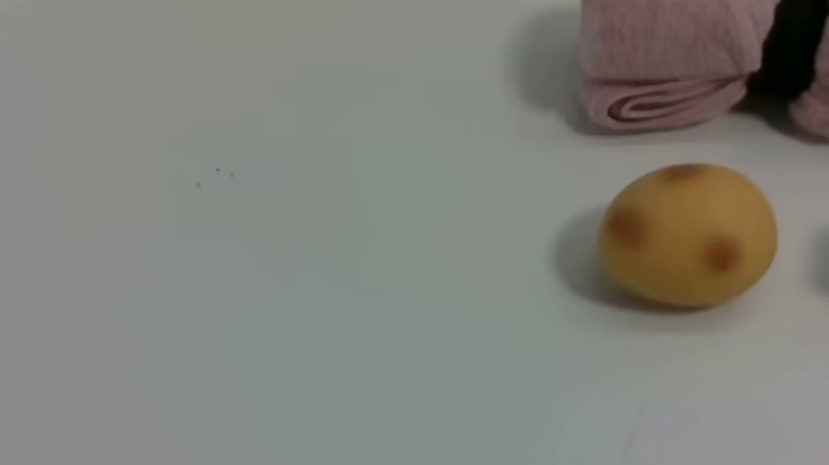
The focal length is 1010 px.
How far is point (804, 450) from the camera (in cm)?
41.8
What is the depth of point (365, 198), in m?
0.515
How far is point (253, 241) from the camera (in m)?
0.498
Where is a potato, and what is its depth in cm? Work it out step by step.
Position in the image: (689, 235)
Edge pixels: (600, 235), (776, 235)
Size in the image = 776 - 600 = 176 px
Physical size ~ 7.4 cm
Depth = focal length * physical size / size in the image = 1010 * 7.4 / 176 = 42.5 cm
